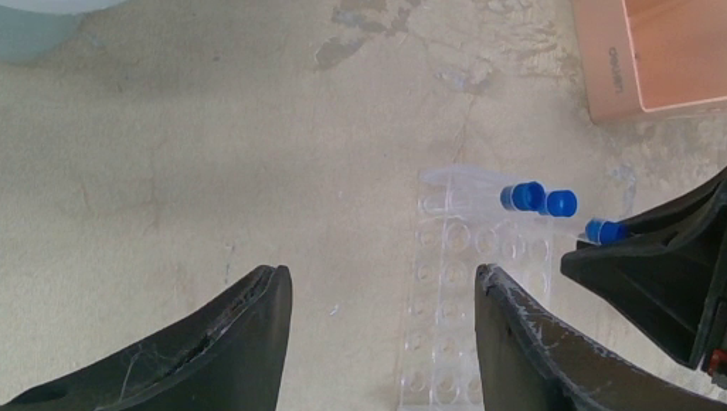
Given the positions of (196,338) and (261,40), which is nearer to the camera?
(196,338)

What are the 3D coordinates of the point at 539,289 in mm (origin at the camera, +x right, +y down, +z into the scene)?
(111, 53, 378)

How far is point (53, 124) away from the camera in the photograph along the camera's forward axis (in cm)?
26.1

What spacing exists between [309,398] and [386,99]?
0.161 meters

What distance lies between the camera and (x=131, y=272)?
0.887 feet

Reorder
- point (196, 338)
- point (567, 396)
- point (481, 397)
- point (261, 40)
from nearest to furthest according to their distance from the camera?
point (567, 396) → point (196, 338) → point (261, 40) → point (481, 397)

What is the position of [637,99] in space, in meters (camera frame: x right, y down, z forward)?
(0.178, -0.068, 0.379)

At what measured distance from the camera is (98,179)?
0.267 metres

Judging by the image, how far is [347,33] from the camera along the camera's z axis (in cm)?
33.0

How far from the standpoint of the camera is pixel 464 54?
0.366 metres

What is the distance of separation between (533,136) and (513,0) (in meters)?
0.091

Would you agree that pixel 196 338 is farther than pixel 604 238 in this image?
No

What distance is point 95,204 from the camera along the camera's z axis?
0.872ft

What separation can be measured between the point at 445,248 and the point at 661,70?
22.6cm

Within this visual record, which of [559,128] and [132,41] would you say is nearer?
[132,41]

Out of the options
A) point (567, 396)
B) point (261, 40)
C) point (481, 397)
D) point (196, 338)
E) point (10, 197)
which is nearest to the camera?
point (567, 396)

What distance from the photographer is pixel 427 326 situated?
1.107 ft

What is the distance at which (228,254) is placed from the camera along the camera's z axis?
29.1cm

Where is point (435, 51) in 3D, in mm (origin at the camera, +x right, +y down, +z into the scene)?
(43, -91, 356)

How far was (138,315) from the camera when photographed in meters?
0.270

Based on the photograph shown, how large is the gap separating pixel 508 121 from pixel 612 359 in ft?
1.001

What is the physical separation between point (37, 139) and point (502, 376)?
226 millimetres

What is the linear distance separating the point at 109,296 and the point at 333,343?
106mm
